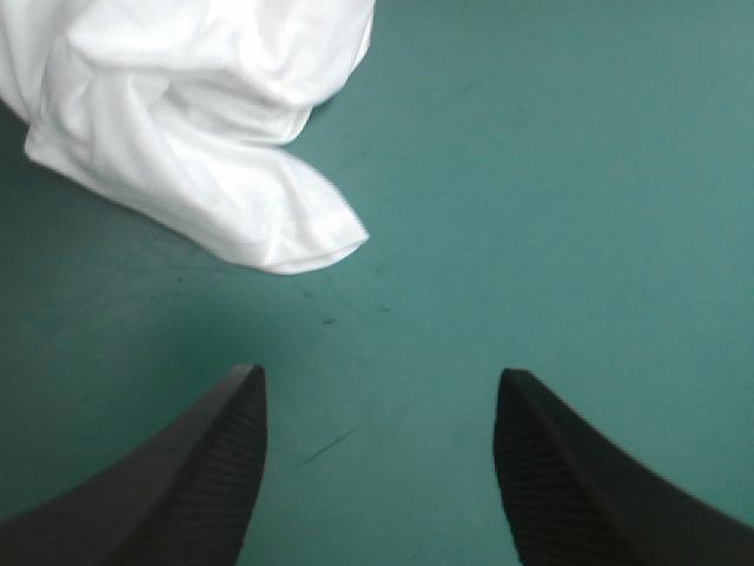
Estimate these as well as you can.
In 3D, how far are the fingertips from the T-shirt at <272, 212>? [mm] 203 mm
